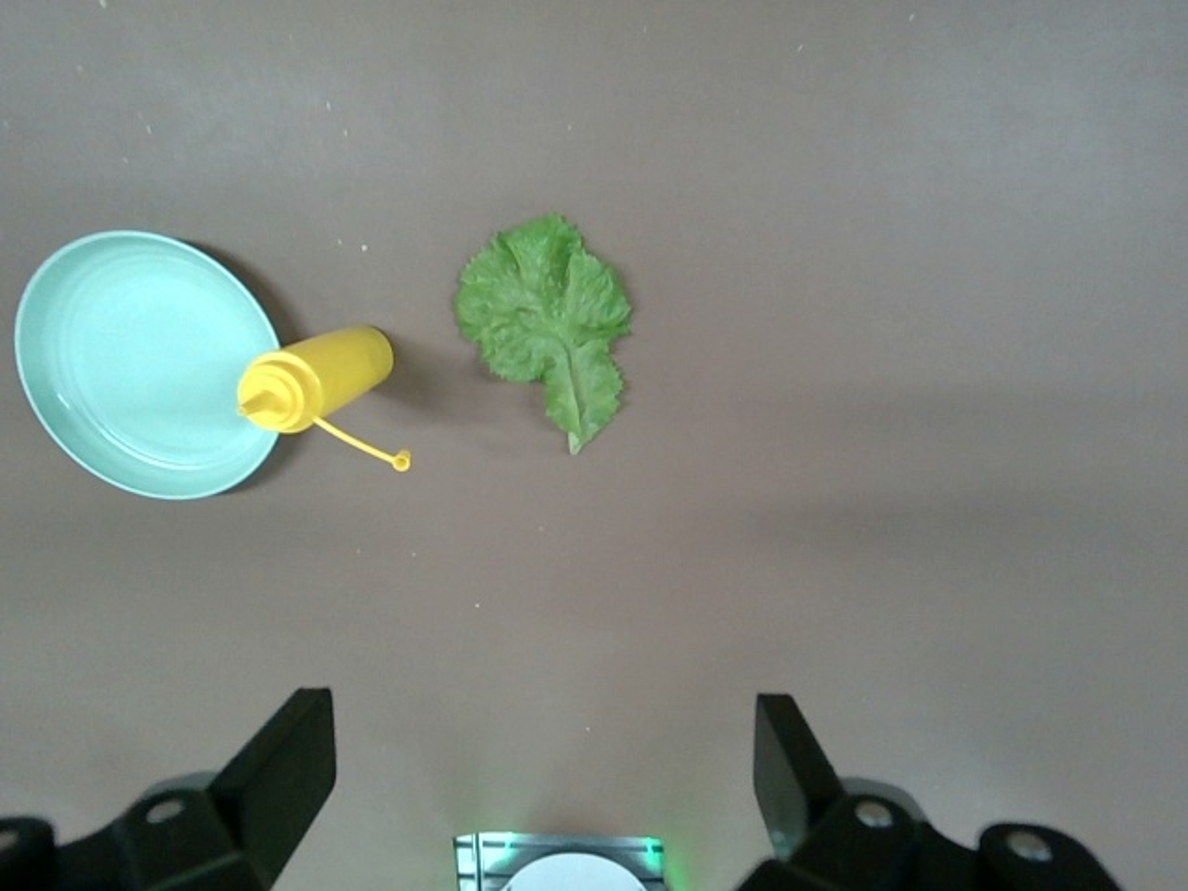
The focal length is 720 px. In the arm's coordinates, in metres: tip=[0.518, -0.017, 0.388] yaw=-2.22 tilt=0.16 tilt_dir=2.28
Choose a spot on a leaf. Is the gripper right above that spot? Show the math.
Leaf: at (542, 307)
Spot straight below the gripper: (596, 389)
Error right in the image ≈ -0.037 m
Error up in the image ≈ 0.060 m
Image right, in the arm's axes = (cos(yaw), sin(yaw)) = (cos(-2.22), sin(-2.22)) = (-0.605, -0.797)
Image up, in the arm's axes = (-sin(yaw), cos(yaw)) = (0.797, -0.605)
Move = error right * image right + error up * image up = -0.037 * (-0.605, -0.797) + 0.060 * (0.797, -0.605) = (0.070, -0.007) m
New position = tip + move = (0.518, -0.017) + (0.070, -0.007) = (0.588, -0.024) m
Length of the move = sqrt(0.070^2 + (-0.007)^2) = 0.070 m
Lined up (within 0.02 m)? 0.070 >= 0.02, so no
